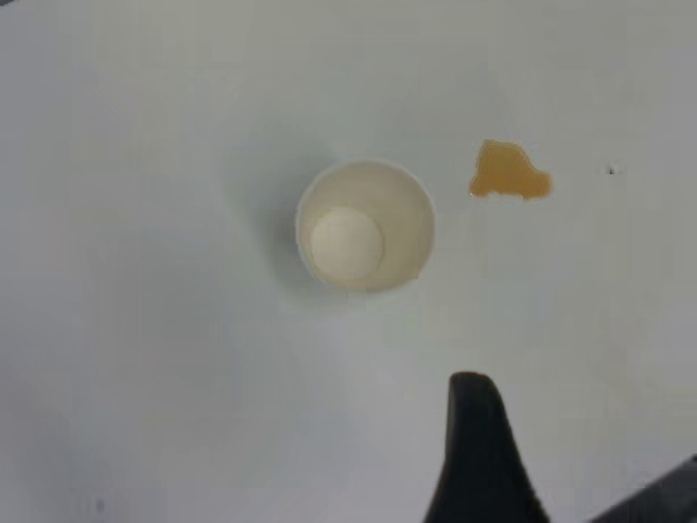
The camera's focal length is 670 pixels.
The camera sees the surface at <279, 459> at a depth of 514 mm.
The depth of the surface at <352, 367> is 528 mm.
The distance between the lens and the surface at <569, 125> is 571 mm.
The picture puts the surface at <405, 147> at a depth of 551 mm.
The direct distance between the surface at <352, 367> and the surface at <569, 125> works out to 275 mm.
